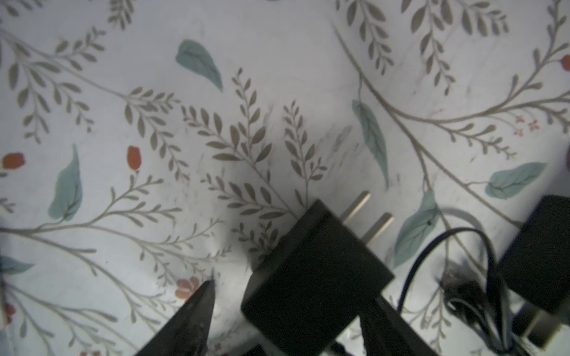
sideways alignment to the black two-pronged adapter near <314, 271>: Right 11 mm
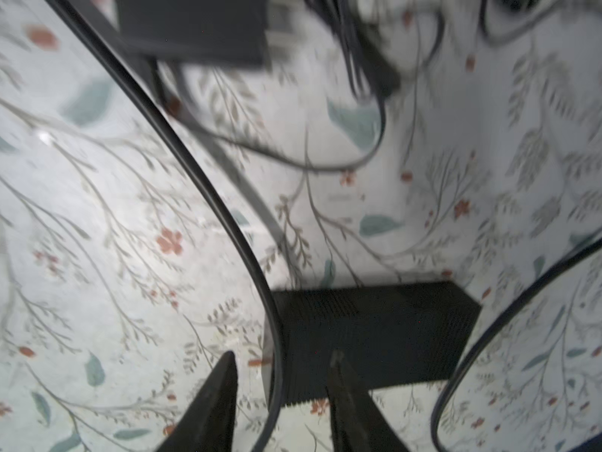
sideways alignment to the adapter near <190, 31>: Left 30 mm
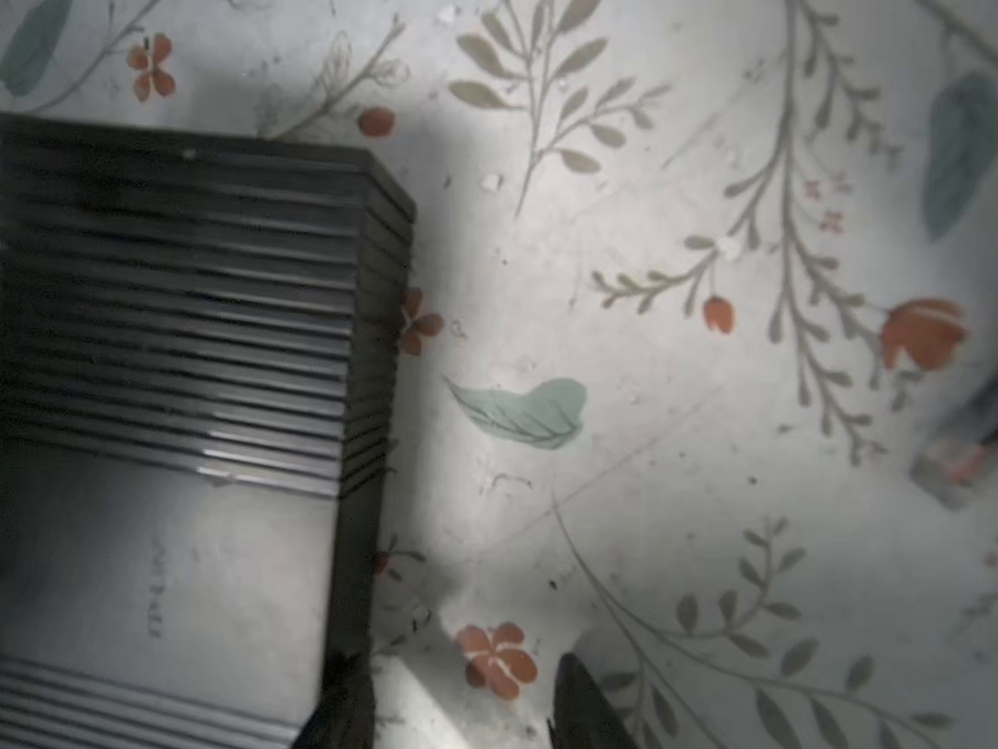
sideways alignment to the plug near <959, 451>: Right 82 mm
